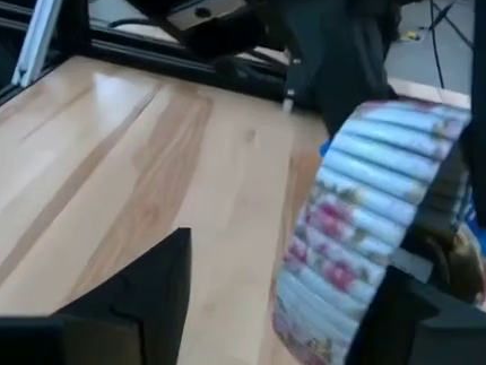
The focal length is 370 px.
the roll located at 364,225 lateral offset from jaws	1.8 cm right
